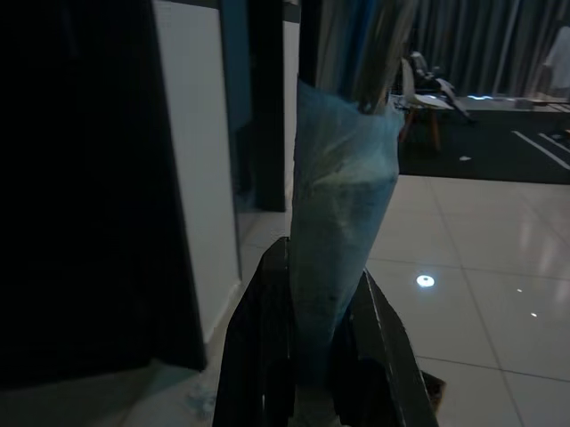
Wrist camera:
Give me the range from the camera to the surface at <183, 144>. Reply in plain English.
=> The depth of the surface at <183, 144> is 0.867 meters.
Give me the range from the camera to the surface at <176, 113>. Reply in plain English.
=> The depth of the surface at <176, 113> is 0.827 meters.
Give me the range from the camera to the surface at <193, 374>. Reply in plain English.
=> The depth of the surface at <193, 374> is 1.090 meters.
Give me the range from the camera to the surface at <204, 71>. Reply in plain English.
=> The depth of the surface at <204, 71> is 0.916 meters.
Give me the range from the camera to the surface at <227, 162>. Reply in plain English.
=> The depth of the surface at <227, 162> is 1.125 meters.
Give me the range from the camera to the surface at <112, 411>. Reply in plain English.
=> The depth of the surface at <112, 411> is 0.975 meters.
